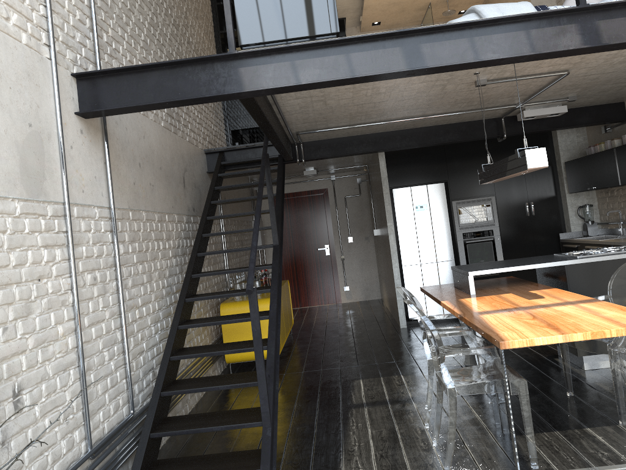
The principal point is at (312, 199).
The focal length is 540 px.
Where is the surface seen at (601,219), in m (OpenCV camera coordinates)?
(3.80, 0.26, 7.12)

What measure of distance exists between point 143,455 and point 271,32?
2521 millimetres

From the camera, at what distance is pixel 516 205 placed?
7.38 m

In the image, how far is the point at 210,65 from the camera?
126 inches

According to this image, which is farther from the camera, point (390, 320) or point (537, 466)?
point (390, 320)

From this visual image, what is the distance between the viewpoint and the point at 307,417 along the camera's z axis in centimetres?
417

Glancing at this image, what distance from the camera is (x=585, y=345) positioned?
146 inches

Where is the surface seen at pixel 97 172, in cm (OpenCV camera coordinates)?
(-134, -17, 336)

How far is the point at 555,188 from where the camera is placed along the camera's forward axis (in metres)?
7.36

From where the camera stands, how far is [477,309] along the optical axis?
12.4ft

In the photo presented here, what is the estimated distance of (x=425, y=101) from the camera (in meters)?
4.96

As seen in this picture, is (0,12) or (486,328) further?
(486,328)

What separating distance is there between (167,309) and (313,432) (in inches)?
59.4

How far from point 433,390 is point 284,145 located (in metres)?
2.64

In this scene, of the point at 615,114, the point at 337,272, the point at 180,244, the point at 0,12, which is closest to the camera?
the point at 0,12

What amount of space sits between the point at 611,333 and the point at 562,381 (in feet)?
5.77

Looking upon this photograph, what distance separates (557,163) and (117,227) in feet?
19.7

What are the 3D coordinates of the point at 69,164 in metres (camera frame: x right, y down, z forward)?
(-1.36, -0.20, 3.02)

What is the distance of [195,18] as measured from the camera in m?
6.82

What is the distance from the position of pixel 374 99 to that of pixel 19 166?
2933 millimetres

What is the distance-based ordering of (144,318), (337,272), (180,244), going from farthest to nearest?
1. (337,272)
2. (180,244)
3. (144,318)

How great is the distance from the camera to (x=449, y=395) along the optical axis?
3.00 meters
